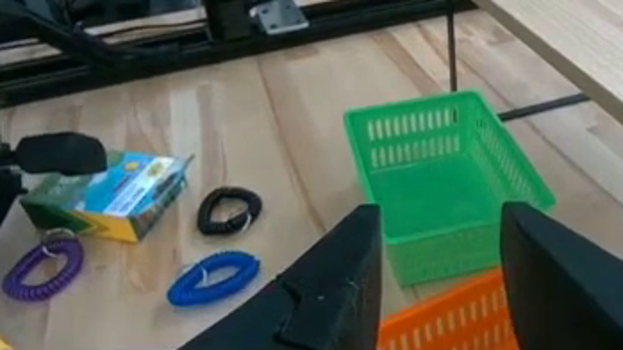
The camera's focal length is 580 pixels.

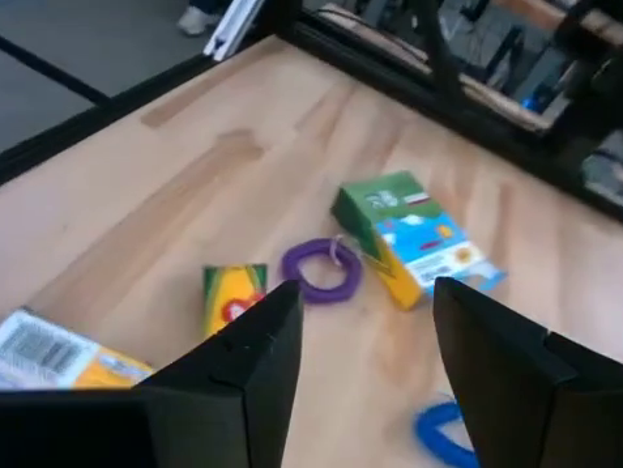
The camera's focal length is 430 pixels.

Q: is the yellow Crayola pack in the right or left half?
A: right
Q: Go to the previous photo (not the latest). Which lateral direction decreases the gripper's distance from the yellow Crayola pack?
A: left
